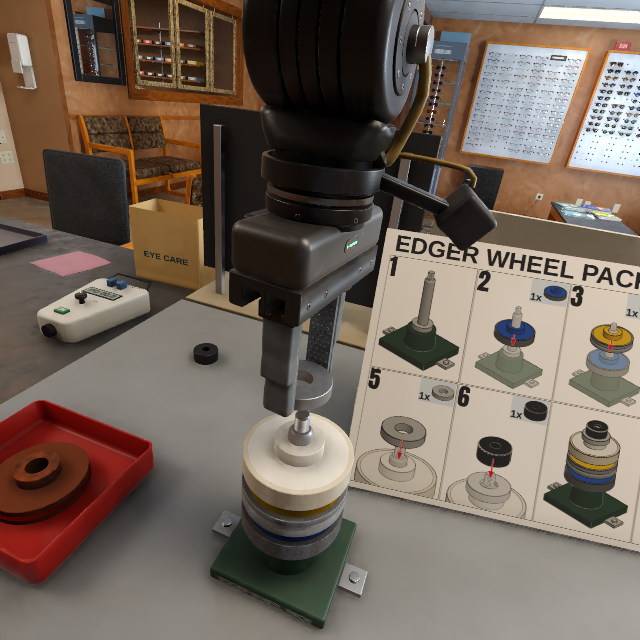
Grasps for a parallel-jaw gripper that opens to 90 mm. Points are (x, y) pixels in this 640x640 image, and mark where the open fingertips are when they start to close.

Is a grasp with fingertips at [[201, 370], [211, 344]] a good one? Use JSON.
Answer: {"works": true}

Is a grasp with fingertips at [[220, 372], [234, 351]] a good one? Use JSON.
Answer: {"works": false, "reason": "misses"}

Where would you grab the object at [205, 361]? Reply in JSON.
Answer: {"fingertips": [[186, 357], [224, 356]]}

